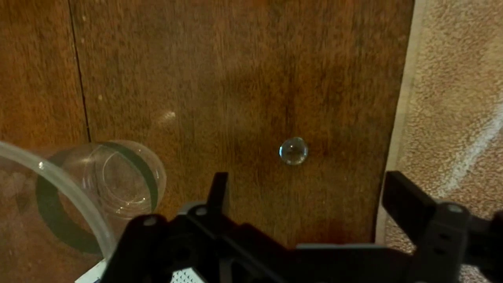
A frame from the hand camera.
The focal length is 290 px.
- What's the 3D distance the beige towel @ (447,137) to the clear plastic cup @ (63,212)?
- 24.9cm
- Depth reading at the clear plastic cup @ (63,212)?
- 18.0cm
